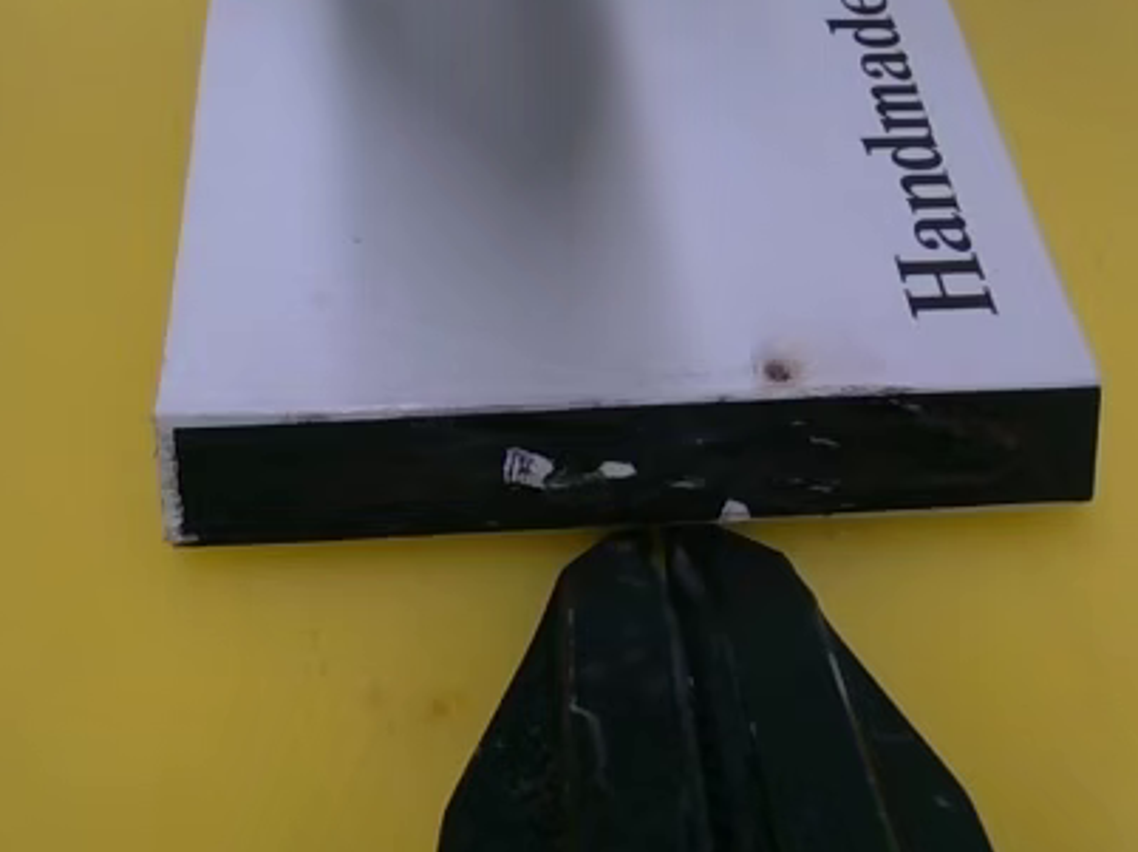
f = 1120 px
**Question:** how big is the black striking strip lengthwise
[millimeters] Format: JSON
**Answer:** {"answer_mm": 83}

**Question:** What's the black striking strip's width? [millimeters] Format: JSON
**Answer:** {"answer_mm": 10}

